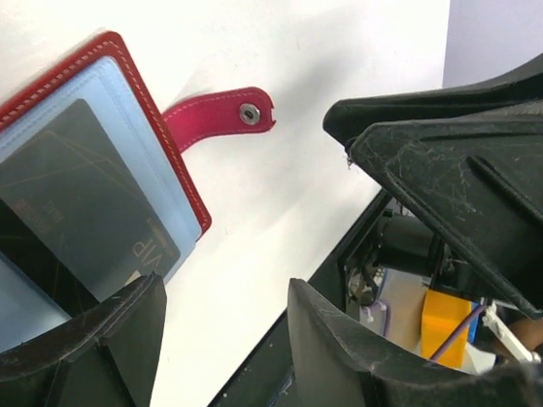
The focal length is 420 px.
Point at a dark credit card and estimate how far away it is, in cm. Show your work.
Location: (58, 209)
Edge pixels: (21, 269), (132, 177)
Span in the image = √((132 − 21)² + (269 − 177)²) = 144 px
True span ≈ 5.4 cm
Depth = focal length × true span / span in the image = 420 × 5.4 / 144 = 15.8 cm
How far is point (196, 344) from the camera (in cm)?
24.5
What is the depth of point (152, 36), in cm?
17.3
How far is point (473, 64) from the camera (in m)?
0.590
